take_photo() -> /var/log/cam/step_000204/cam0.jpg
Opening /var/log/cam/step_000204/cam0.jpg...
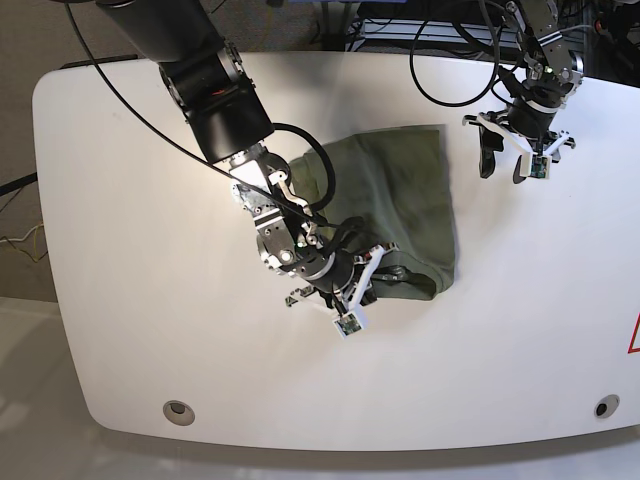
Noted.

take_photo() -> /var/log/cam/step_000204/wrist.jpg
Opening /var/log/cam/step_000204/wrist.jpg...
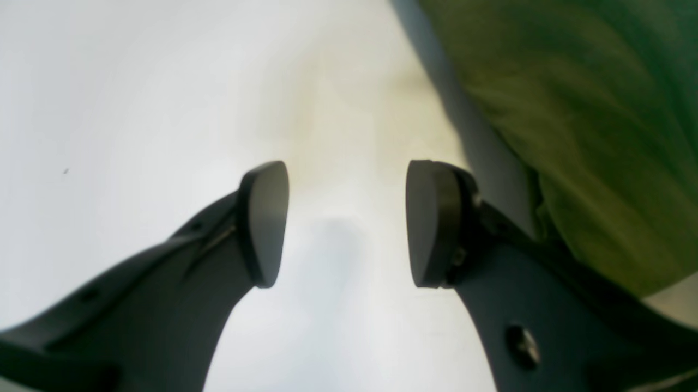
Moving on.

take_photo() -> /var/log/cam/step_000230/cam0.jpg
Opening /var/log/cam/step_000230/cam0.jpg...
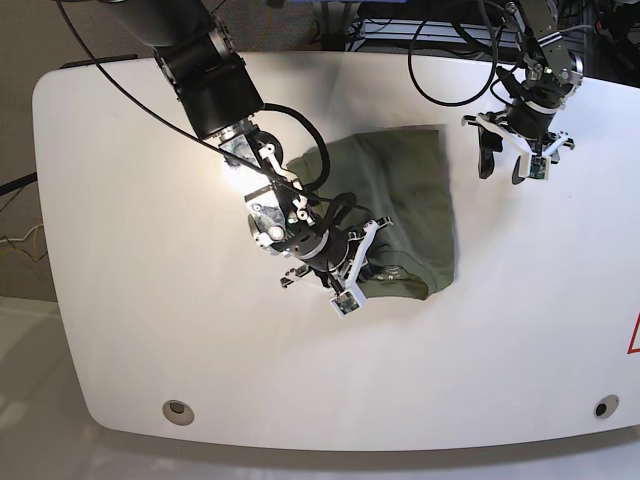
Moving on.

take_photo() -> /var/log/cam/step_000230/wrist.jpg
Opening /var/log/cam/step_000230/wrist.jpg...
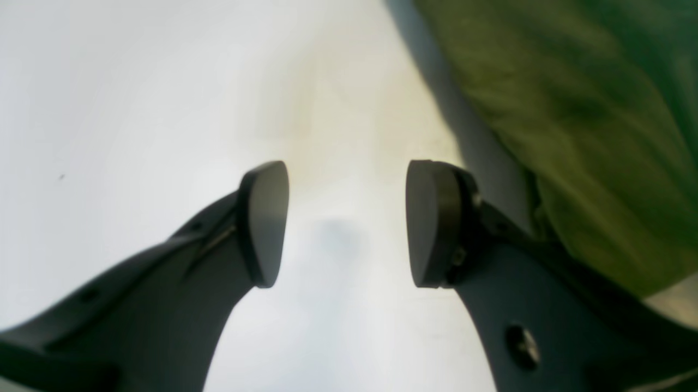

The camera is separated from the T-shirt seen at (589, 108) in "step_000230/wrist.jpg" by 5.7 inches.
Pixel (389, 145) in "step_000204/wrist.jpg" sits 6.3 inches from the camera.
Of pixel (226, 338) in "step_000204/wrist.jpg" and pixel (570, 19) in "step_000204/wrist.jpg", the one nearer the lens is pixel (226, 338) in "step_000204/wrist.jpg".
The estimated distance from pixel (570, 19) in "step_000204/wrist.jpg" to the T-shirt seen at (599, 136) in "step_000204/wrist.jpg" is 2.7 inches.
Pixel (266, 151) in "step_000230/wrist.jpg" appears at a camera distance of 6.3 inches.
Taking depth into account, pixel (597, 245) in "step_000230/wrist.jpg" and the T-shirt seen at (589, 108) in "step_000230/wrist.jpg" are 2.7 inches apart.
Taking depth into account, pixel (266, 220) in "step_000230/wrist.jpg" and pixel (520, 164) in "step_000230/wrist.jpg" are 5.2 inches apart.
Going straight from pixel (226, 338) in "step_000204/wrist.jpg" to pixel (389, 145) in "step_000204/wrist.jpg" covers 4.9 inches.
